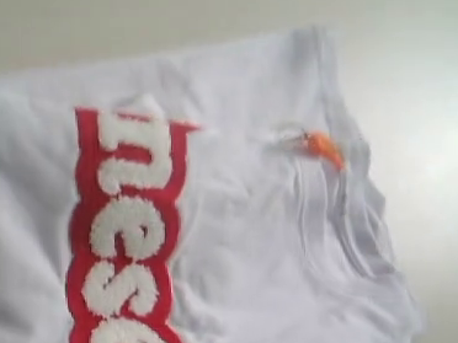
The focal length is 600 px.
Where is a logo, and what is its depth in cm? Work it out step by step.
Location: (126, 261)
Opposite edges: (70, 246), (175, 249)
Span in the image = sqrt((175 - 70)**2 + (249 - 246)**2) = 105 px
Physical span ~ 6.5 cm
Depth = focal length * physical span / span in the image = 600 * 6.5 / 105 = 37.1 cm
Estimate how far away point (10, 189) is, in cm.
32.2
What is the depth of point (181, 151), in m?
0.361
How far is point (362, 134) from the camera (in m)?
0.497
